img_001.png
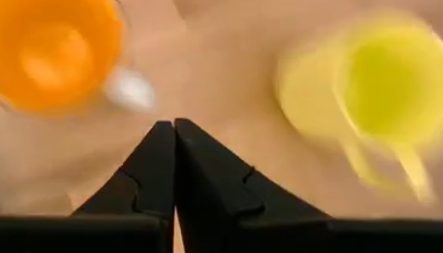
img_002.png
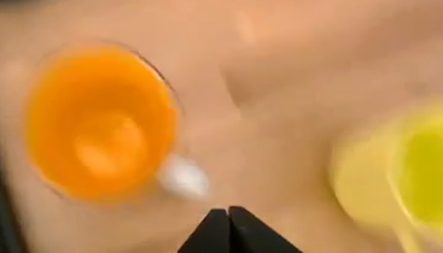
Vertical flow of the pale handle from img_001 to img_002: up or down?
down

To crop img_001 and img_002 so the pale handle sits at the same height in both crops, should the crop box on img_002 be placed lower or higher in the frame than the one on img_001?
lower

